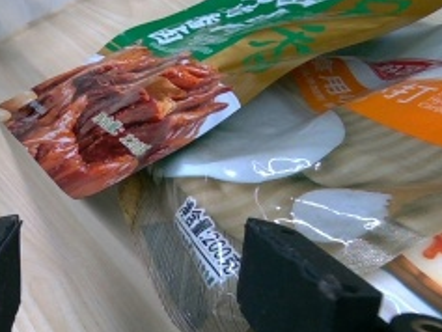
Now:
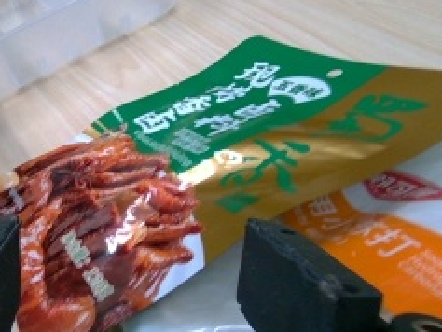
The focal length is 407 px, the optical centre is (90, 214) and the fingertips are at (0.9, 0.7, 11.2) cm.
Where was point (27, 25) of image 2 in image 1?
out of view
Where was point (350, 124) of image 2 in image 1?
[360, 9]
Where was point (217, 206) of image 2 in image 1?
[243, 72]
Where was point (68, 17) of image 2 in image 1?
out of view
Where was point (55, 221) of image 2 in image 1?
[83, 109]
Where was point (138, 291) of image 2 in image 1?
[178, 138]
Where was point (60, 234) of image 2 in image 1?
[90, 116]
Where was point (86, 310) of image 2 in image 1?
[127, 163]
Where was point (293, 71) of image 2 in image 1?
out of view
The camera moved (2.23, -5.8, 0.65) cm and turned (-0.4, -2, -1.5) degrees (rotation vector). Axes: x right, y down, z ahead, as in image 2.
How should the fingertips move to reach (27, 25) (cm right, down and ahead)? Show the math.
Same point in image 1: out of view, so can't triangulate
Depth by eye ≈ 27.3 cm
Right of the camera = (x − centre x) × depth / focal length = (27 − 90) × 27.3 / 407 = -4.2 cm
Down from the camera = (y − centre y) × depth / focal length = (25 − 214) × 27.3 / 407 = -12.7 cm
Offset = (right, down, depth) − fingertips = (-4.2, -12.7, 27.3) − (0.9, 0.7, 11.2) = (-5.1, -13.4, 16.1) cm
Between the fingers? no
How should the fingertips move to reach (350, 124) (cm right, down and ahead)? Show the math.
Same point in image 1: (360, 9)
Lens distortion: small
Without the rotation = (360, 9) rotated by (0.4, 2, 1.5) degrees = (387, 8)
Disparity in y = 8 − 124 = -116 px
Pixels from centre = 8 − 214 = -206 px
Depth = (focal length × move down − pixels from centre × move ahead) / disparity = (407 × (-5.8) − (-206) × 0.65) / (-116) = (-2360.6 − (-133.9)) / (-116) = -2226.7 / (-116) = 19.2 cm
Right of the camera = (x − centre x) × depth / focal length = (350 − 90) × 19.2 / 407 = 12.3 cm
Down from the camera = (y − centre y) × depth / focal length = (124 − 214) × 19.2 / 407 = -4.2 cm
Offset = (right, down, depth) − fingertips = (12.3, -4.2, 19.2) − (0.9, 0.7, 11.2) = (11.4, -4.9, 8.0) cm
Between the fingers? no
